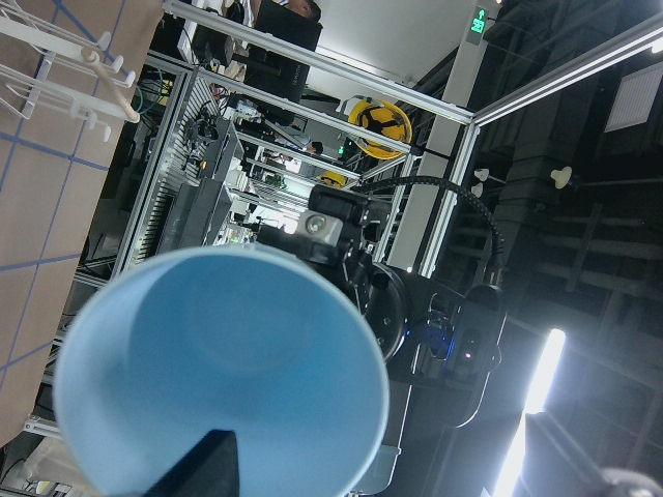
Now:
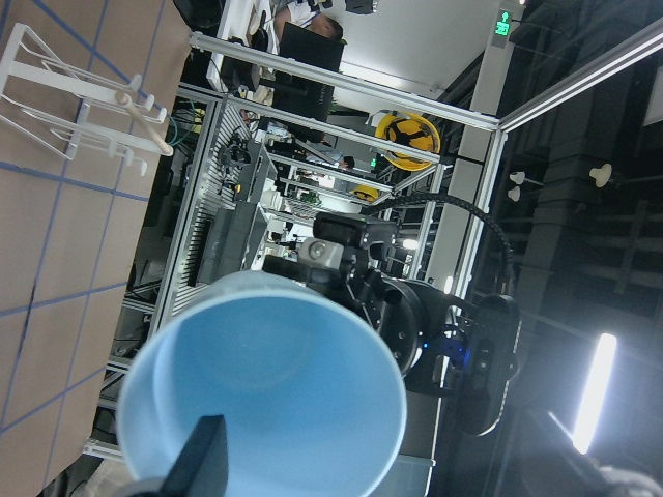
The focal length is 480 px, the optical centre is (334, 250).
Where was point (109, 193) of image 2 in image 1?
[66, 158]
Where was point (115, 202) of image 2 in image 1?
[72, 169]
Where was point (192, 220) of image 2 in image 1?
[153, 194]
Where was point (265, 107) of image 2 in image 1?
[237, 83]
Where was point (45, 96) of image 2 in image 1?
[1, 47]
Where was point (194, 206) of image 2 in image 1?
[156, 180]
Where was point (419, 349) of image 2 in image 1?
[402, 336]
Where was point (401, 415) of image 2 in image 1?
moved
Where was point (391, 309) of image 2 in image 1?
[376, 293]
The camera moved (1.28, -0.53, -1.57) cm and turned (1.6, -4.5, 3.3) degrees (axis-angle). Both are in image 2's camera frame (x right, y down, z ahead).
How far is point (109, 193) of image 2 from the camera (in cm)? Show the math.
Same point in image 1: (66, 158)
Lens distortion: small
With the camera's turn undone = (66, 158) rotated by (-1.6, 4.5, -3.3) degrees = (110, 189)
Shift in y = 189 - 193 = -4 px, too small to triangulate
Depth by eye: about 108.0 cm
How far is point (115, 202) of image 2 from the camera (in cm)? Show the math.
Same point in image 1: (72, 169)
Lens distortion: small
With the camera's turn undone = (72, 169) rotated by (-1.6, 4.5, -3.3) degrees = (116, 199)
Shift in y = 199 - 202 = -3 px, too small to triangulate
Depth by eye: about 112.4 cm
